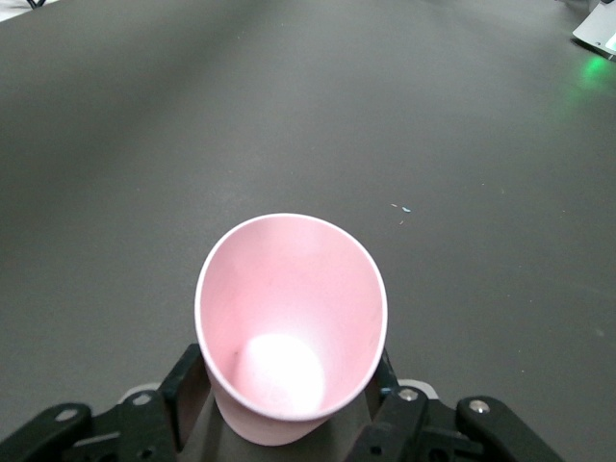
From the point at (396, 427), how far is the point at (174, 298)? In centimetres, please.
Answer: approximately 15.6cm
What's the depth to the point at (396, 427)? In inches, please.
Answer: approximately 3.6in
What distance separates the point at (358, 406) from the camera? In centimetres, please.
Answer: approximately 19.3cm
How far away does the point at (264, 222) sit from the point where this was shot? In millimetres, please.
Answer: approximately 150mm
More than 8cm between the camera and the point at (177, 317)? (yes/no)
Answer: yes
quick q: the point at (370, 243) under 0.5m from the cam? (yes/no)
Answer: yes
